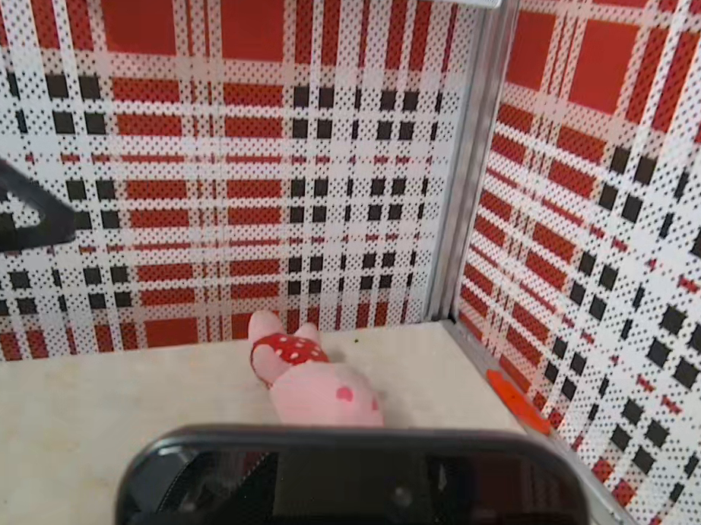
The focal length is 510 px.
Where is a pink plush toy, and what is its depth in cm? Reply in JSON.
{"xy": [322, 391], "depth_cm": 46.7}
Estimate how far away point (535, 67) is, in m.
0.57
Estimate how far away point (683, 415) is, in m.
0.46
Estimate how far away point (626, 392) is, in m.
0.52
